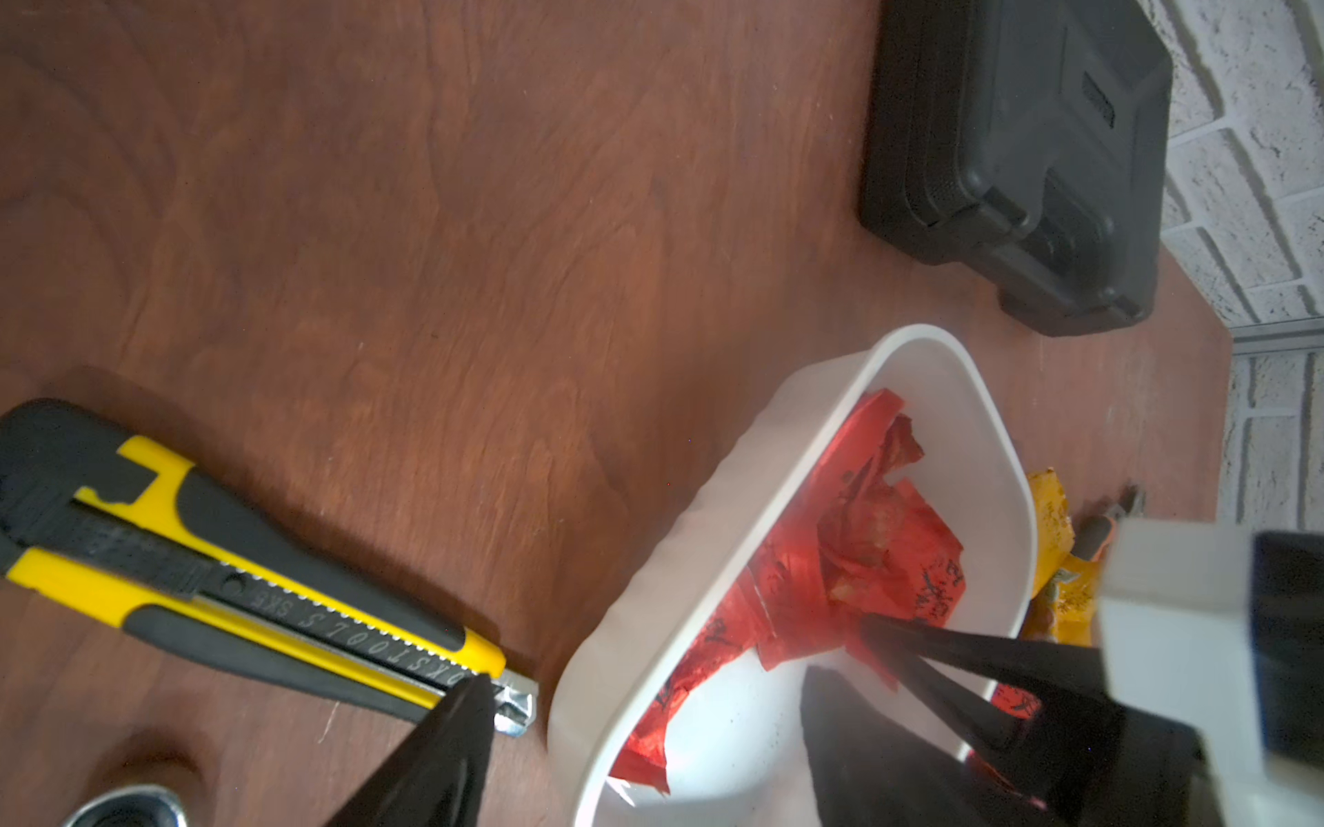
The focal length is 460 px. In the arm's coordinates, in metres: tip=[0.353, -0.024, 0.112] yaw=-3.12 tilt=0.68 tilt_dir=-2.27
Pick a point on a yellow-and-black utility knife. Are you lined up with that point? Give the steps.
Yellow-and-black utility knife: at (216, 572)
Going straight down, the gripper lands at: (533, 563)
Offset right in the image: about -0.091 m
Offset up in the image: about 0.013 m
Image right, in the arm's axes = (cos(yaw), sin(yaw)) = (cos(-3.12), sin(-3.12)) = (-1.000, -0.022)
Image up, in the arm's axes = (-sin(yaw), cos(yaw)) = (0.022, -1.000)
Move = offset right * image right + offset up * image up = -0.091 * (-1.000, -0.022) + 0.013 * (0.022, -1.000) = (0.091, -0.011) m
Goal = tip + move = (0.353, -0.024) + (0.091, -0.011) = (0.444, -0.035) m
Distance to move = sqrt(0.091^2 + (-0.011)^2) = 0.092 m
Lined up (within 0.02 m)? 0.092 >= 0.02, so no
